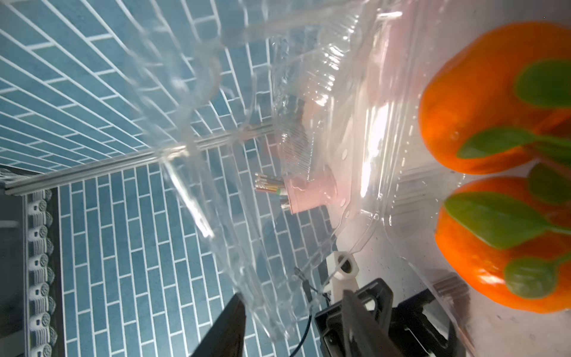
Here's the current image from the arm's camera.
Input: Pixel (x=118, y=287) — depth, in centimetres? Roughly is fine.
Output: Roughly 61 cm.
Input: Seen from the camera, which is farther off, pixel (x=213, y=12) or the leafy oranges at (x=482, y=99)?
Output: The farther one is pixel (x=213, y=12).
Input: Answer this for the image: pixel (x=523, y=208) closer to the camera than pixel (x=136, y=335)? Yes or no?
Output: Yes
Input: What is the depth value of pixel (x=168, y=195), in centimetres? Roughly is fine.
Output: Looks like 67 cm.
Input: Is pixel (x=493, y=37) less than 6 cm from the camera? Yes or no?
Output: No
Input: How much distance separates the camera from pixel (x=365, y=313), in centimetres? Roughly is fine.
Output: That's 8 cm.
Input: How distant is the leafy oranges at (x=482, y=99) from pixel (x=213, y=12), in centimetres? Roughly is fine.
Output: 39 cm
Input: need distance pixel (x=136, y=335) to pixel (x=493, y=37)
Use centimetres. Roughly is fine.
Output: Approximately 88 cm.
